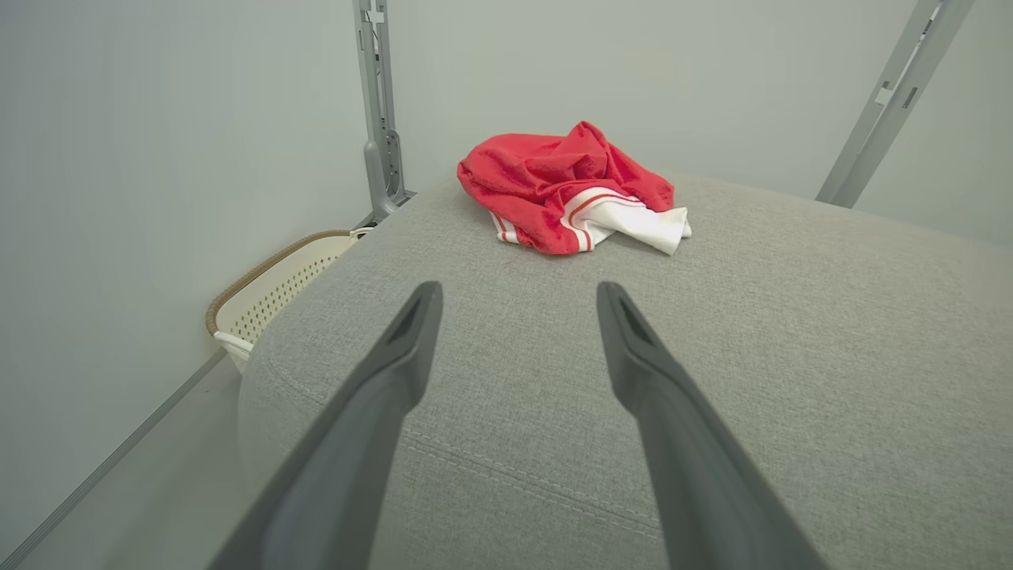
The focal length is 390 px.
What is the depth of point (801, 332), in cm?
27.4
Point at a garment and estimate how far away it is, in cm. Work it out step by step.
Location: (564, 191)
Edges: (464, 188), (673, 188)
Size in the image = 673 − 464 = 209 px
Physical size ≈ 20.6 cm
Depth = focal length × physical size / size in the image = 390 × 20.6 / 209 = 38.4 cm
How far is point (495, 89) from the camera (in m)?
0.846
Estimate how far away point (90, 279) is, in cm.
37.6
